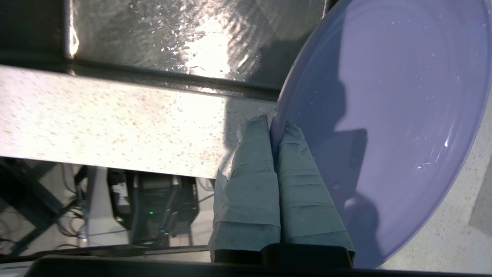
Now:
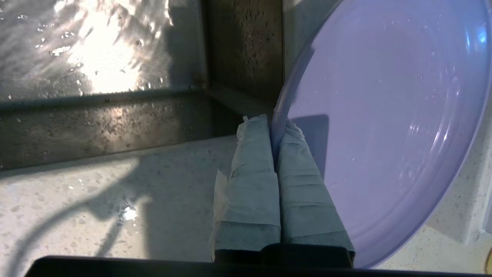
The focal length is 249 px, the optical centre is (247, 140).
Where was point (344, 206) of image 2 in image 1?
[403, 167]
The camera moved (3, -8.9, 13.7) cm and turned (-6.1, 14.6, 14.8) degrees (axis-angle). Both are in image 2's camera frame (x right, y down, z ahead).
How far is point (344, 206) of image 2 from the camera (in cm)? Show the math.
In image 1: (403, 167)
Lens distortion: small
Corrected for the turn = (403, 167) rotated by (6.1, -14.6, -14.8) degrees = (324, 110)
Parallax in y = 110 - 206 = -96 px
Pixels from centre = 110 - 140 = -30 px
Depth = (focal length × move down - pixels from centre × move ahead) / parallax = (249 × (-8.9) - (-30) × 13.7) / (-96) = (-2216.1 - (-411)) / (-96) = -1805.1 / (-96) = 18.8 cm
